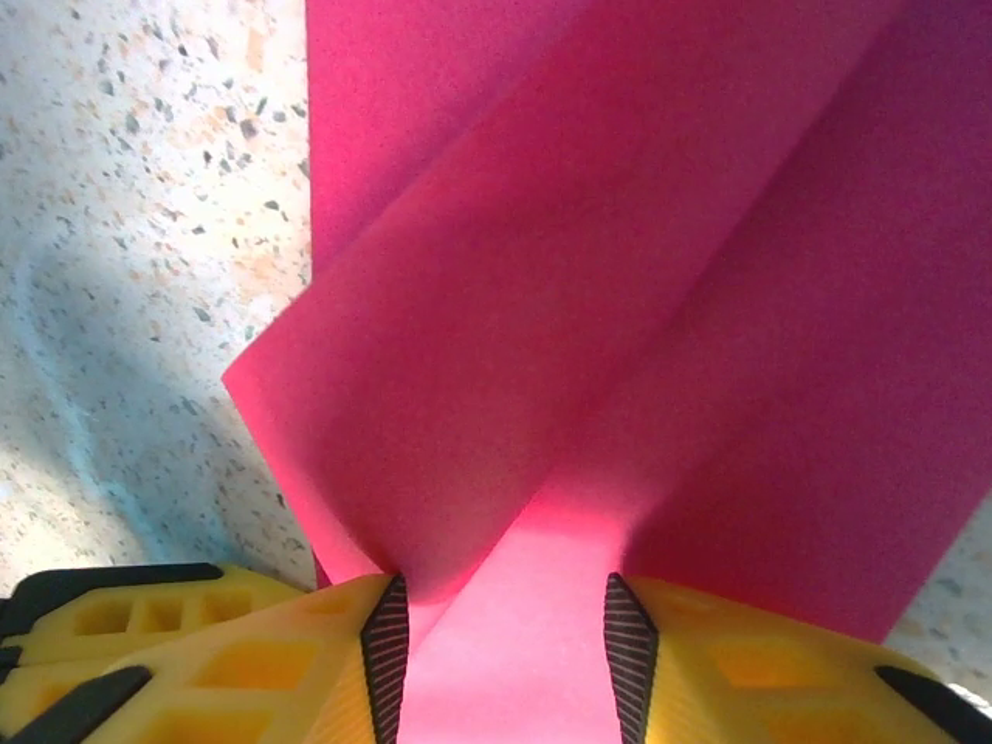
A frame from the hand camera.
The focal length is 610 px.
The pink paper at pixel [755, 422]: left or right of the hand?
Should be right.
